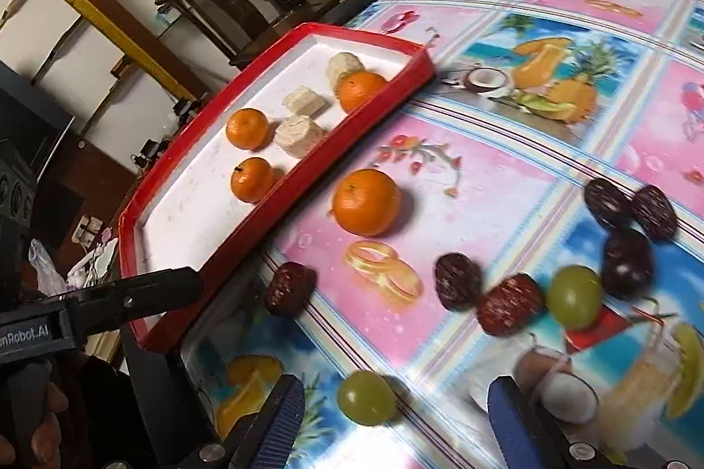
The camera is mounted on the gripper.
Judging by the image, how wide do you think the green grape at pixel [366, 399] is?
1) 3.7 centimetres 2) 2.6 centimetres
2
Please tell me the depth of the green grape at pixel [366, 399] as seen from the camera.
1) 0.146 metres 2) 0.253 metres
1
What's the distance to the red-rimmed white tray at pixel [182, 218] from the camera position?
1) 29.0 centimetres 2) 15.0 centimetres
1
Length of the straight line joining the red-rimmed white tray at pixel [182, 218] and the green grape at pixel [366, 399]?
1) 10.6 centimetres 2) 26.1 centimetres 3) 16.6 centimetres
2
